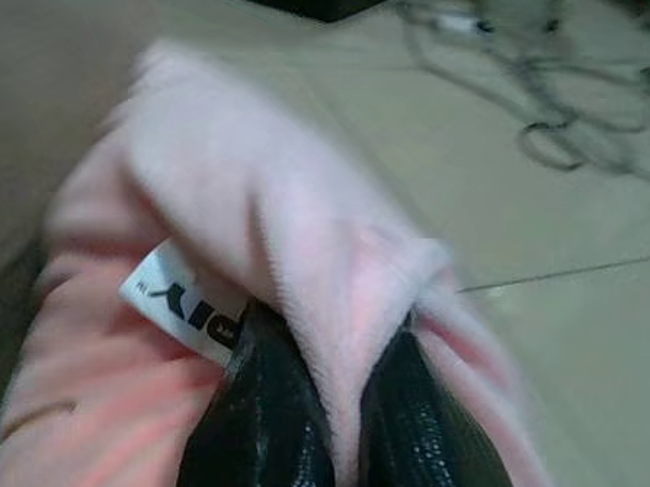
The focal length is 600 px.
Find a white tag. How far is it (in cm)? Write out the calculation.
Pixel: (198, 308)
Edge pixels: (168, 332), (210, 276)
Size in the image = sqrt((210 - 168)**2 + (332 - 276)**2) = 70 px
Physical size ~ 1.3 cm
Distance from the camera = focal length * physical size / size in the image = 600 * 1.3 / 70 = 11.1 cm
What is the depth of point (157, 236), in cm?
13.1
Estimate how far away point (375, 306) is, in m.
0.079
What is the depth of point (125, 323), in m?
0.125
